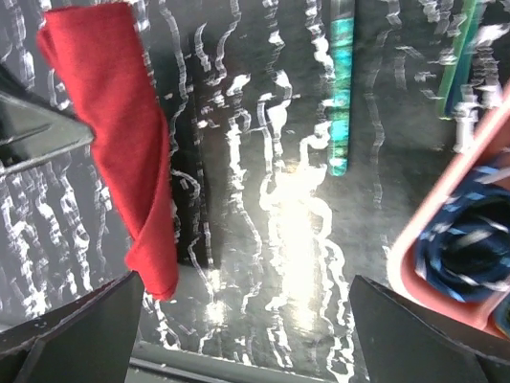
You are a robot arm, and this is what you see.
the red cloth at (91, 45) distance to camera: 279 millimeters
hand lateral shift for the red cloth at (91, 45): 114 millimeters to the left
